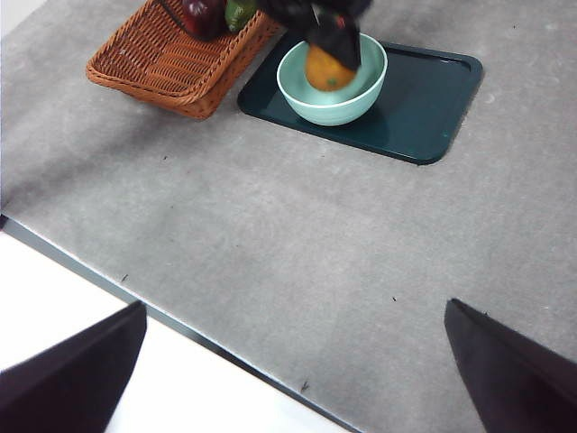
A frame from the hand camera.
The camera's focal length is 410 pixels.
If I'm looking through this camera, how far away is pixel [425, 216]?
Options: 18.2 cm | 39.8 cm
39.8 cm

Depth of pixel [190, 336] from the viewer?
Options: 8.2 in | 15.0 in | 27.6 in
15.0 in

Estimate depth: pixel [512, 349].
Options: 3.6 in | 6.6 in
3.6 in

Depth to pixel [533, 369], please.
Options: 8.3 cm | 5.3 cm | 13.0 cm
8.3 cm

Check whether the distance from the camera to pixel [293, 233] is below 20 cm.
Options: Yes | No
No

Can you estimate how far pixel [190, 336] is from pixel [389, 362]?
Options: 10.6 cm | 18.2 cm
18.2 cm

